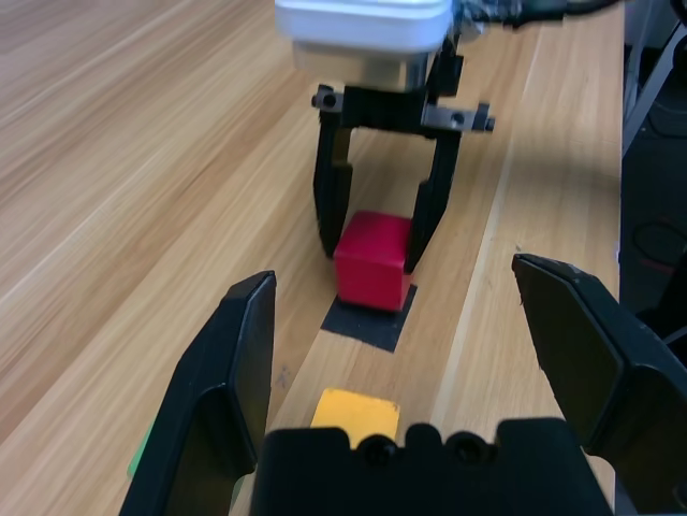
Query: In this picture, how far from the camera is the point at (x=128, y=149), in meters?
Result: 0.407 m
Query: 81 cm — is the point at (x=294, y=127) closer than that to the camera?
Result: yes
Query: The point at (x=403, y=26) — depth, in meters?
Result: 0.118 m
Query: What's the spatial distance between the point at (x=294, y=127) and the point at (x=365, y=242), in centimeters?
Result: 21.2 cm
